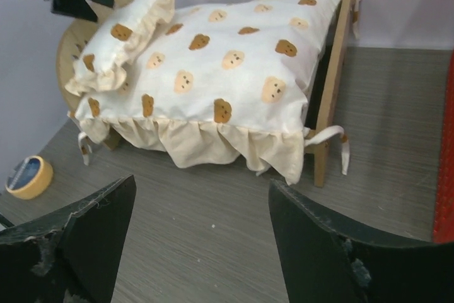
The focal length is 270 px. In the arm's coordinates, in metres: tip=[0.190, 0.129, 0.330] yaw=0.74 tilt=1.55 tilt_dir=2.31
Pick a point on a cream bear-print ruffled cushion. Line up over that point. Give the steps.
Cream bear-print ruffled cushion: at (118, 43)
Going straight down, the gripper lands at: (275, 296)
Error right in the picture ~ -0.178 m
Error up in the picture ~ 0.354 m
Picture right, in the arm's axes = (cos(yaw), sin(yaw)) = (cos(0.74), sin(0.74)) = (0.738, 0.674)
Picture up, in the arm's axes = (-sin(yaw), cos(yaw)) = (-0.674, 0.738)
Move = error right * picture right + error up * picture up = -0.178 * (0.738, 0.674) + 0.354 * (-0.674, 0.738) = (-0.370, 0.141) m
Target = tip + move = (0.190, 0.129) + (-0.370, 0.141) = (-0.180, 0.270) m
Distance to move = sqrt((-0.370)**2 + 0.141**2) = 0.396 m
Already lined up (within 0.02 m)? 0.396 >= 0.02, so no
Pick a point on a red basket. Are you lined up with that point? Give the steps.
Red basket: at (452, 228)
Going straight down, the gripper lands at: (275, 296)
Error right in the picture ~ 0.203 m
Error up in the picture ~ 0.034 m
Picture right, in the arm's axes = (cos(yaw), sin(yaw)) = (cos(0.74), sin(0.74)) = (0.738, 0.674)
Picture up, in the arm's axes = (-sin(yaw), cos(yaw)) = (-0.674, 0.738)
Move = error right * picture right + error up * picture up = 0.203 * (0.738, 0.674) + 0.034 * (-0.674, 0.738) = (0.127, 0.162) m
Target = tip + move = (0.190, 0.129) + (0.127, 0.162) = (0.317, 0.291) m
Distance to move = sqrt(0.127**2 + 0.162**2) = 0.206 m
Lined up (within 0.02 m)? 0.206 >= 0.02, so no
